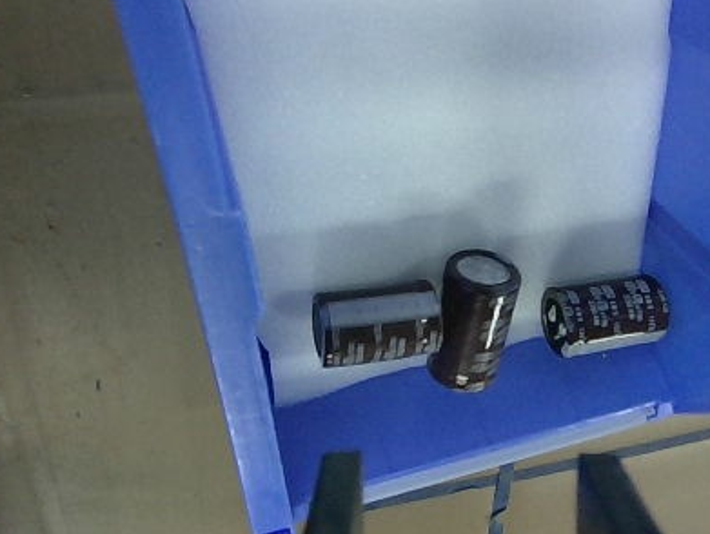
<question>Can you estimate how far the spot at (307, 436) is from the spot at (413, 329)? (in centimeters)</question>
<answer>About 7.2 centimeters</answer>
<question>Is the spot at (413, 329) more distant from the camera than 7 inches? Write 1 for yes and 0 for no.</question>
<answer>1</answer>
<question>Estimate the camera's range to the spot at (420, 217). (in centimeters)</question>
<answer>About 34.8 centimeters</answer>
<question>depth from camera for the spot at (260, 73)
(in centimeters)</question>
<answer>About 29.1 centimeters</answer>
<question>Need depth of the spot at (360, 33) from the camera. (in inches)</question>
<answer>About 11.6 inches</answer>
